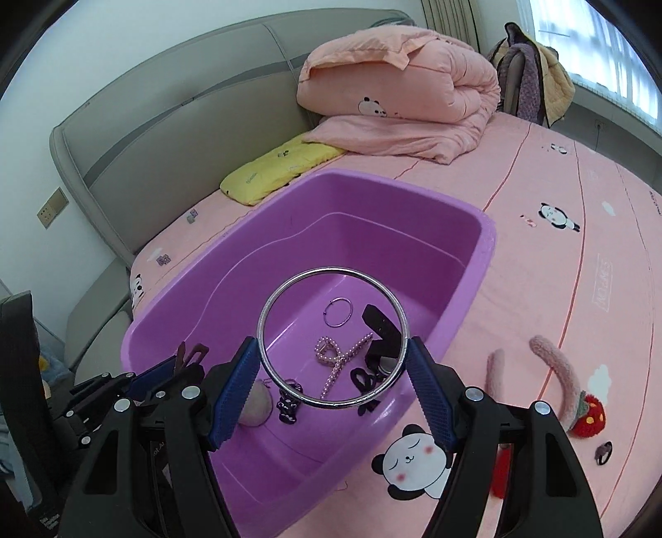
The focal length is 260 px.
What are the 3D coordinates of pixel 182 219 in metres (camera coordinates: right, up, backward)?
(-0.537, 0.223, -0.774)

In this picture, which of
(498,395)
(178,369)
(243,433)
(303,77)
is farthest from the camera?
(303,77)

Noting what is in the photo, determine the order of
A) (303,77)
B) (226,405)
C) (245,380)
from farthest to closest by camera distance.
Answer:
1. (303,77)
2. (245,380)
3. (226,405)

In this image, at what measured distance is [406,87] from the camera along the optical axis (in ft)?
1.731

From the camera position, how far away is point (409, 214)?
0.286m

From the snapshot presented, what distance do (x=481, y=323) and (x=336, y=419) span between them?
9.80 inches

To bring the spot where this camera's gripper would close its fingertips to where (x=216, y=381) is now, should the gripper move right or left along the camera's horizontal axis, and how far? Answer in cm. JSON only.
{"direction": "left", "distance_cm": 4.4}

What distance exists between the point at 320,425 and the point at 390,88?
2.650ft

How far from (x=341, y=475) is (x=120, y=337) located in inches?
29.79

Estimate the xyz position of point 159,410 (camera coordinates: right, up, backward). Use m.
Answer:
(-0.061, -0.046, -0.066)

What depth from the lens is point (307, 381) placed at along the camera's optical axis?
0.338 metres

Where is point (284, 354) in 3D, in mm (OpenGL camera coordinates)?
(-74, -110, -372)

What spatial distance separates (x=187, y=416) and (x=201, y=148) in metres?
0.920

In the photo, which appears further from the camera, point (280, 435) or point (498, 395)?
point (280, 435)

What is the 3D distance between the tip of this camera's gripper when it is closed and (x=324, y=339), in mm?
245

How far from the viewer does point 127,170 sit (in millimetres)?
568

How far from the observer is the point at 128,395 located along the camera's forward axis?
12.0 centimetres

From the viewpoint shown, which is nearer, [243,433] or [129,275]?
[243,433]

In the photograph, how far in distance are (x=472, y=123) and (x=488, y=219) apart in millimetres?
735

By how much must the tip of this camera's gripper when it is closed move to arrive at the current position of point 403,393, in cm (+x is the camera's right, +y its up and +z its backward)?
(4.0, -2.9, -0.5)

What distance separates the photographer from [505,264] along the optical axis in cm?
38.1

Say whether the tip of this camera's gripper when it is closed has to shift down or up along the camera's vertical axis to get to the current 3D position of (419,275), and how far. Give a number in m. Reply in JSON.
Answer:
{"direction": "up", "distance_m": 0.045}

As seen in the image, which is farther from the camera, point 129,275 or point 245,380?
point 129,275

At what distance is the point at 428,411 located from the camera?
3.21 inches

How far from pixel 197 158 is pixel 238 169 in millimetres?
158

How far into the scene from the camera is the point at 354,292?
1.377ft

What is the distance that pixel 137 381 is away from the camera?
5.18 inches
